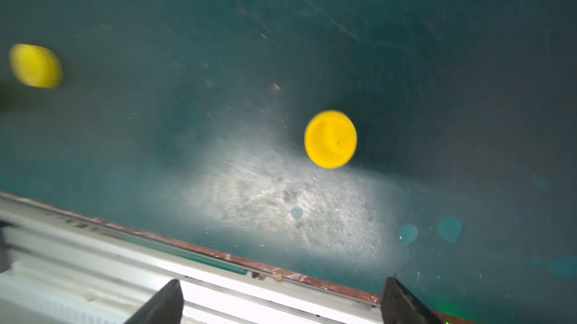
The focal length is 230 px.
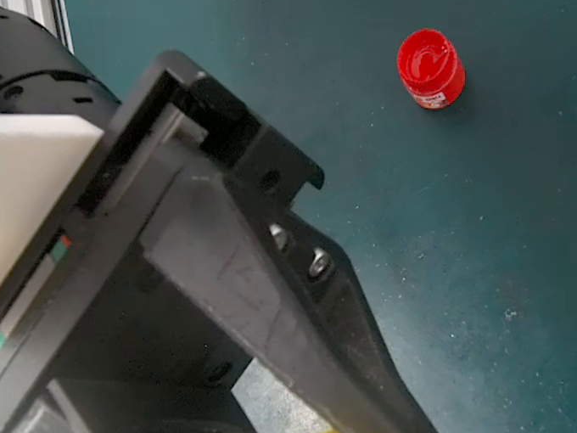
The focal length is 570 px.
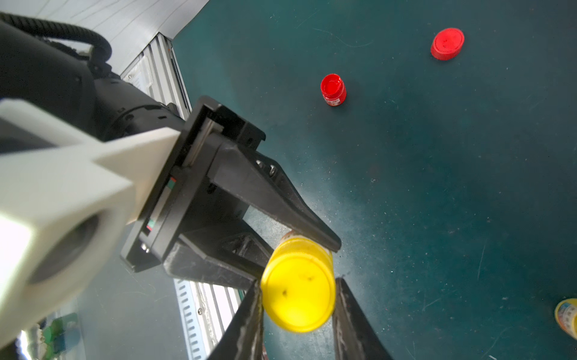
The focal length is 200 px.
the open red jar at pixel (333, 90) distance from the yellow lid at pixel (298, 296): 11 inches
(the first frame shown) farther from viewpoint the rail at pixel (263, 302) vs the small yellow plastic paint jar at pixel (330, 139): the rail
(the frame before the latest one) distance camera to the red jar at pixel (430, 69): 12 inches
